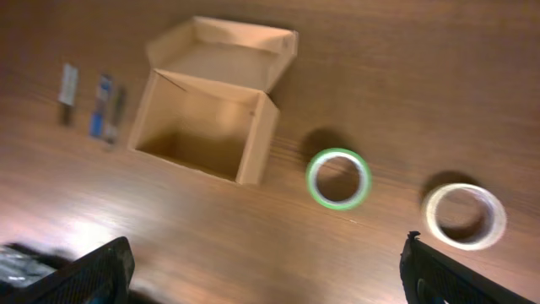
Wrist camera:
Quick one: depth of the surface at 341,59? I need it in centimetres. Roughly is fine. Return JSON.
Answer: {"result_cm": 47}
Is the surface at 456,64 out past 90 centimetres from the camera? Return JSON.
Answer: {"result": false}
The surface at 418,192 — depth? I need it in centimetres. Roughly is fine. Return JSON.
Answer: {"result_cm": 42}
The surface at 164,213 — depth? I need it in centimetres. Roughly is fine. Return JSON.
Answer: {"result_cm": 52}
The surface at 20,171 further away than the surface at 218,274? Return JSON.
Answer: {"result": true}
